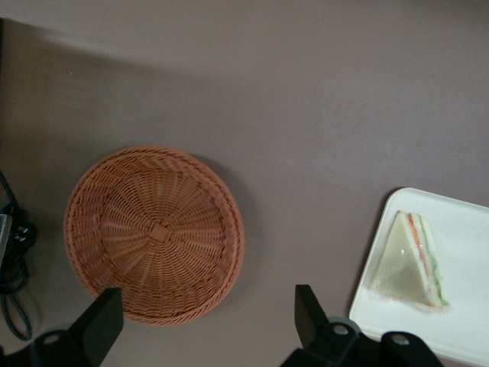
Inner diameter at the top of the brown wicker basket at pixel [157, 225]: 27 centimetres
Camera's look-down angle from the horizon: 82 degrees
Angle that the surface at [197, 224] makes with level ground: 2 degrees
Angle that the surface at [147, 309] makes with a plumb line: 32 degrees
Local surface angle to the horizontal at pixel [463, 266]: 0 degrees
